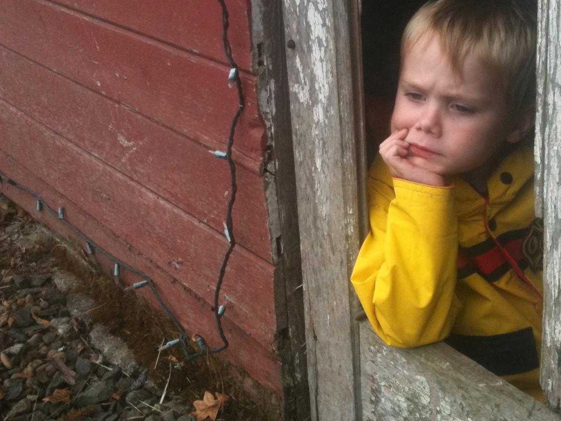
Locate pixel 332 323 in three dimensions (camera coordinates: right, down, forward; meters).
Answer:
(0.14, 0.29, 2.35)

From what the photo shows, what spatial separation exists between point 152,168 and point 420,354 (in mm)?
1214

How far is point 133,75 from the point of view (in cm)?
282

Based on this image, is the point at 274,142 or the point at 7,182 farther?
the point at 7,182

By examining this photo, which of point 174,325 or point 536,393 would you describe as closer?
point 536,393

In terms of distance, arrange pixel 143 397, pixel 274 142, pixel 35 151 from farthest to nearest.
pixel 35 151
pixel 143 397
pixel 274 142

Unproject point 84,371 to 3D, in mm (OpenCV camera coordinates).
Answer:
(-684, 564, 3225)

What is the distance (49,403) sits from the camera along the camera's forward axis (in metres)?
3.08

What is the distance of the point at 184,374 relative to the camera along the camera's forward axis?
122 inches

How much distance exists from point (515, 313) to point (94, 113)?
1.71 metres

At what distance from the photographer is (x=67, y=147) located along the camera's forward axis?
351 centimetres

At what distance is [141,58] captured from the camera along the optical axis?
2.74 metres

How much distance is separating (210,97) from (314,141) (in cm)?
43

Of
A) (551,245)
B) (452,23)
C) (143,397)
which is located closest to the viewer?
(551,245)

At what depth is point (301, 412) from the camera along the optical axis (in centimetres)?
266

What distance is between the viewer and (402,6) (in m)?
2.81

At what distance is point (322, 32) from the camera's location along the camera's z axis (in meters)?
1.99

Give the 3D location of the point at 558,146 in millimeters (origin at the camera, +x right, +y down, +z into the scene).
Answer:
(466, -107, 1490)

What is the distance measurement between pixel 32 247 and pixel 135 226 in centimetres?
106

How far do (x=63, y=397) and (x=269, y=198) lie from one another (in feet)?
4.02

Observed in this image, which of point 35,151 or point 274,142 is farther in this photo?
point 35,151

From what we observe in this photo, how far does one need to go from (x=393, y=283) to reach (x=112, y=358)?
165 centimetres

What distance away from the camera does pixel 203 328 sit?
9.79ft
